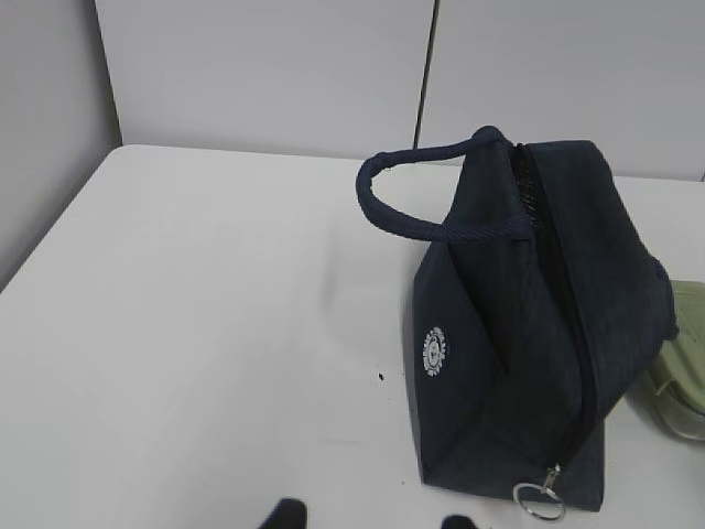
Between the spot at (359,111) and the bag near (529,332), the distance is 481 mm.
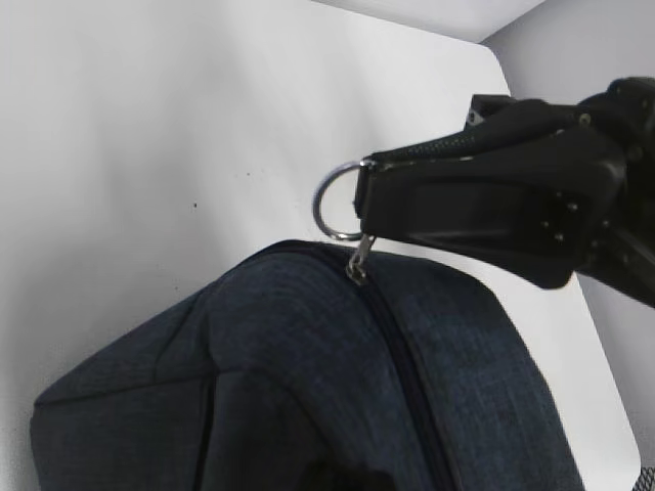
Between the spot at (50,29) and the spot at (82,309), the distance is 207 mm.
